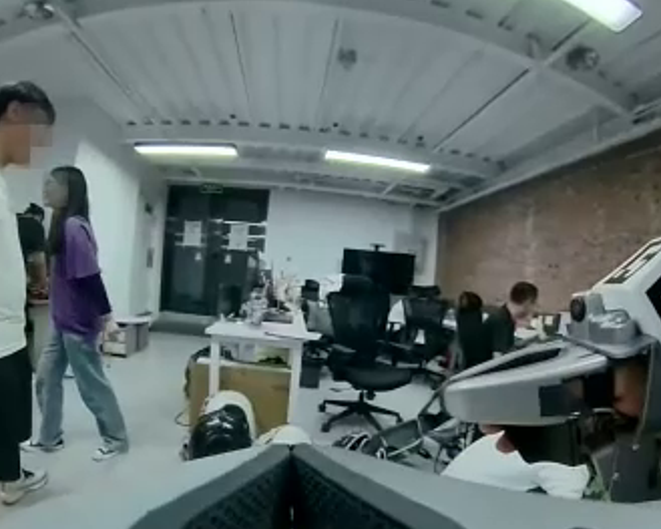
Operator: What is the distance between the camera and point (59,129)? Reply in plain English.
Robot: The range from the camera to point (59,129) is 2.45 m.
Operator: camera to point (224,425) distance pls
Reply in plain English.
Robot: The depth of point (224,425) is 1.30 m.
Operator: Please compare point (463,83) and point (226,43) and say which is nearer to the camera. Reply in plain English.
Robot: Between point (463,83) and point (226,43), the lens is nearest to point (226,43).
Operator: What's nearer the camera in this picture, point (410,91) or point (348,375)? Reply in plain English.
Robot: Comparing point (410,91) and point (348,375), the smaller distance from the camera belongs to point (348,375).
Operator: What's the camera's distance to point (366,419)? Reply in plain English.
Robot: In camera coordinates, point (366,419) has a depth of 2.35 m.
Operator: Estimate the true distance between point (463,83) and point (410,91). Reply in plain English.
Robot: Measured point to point, point (463,83) and point (410,91) are 0.49 m apart.
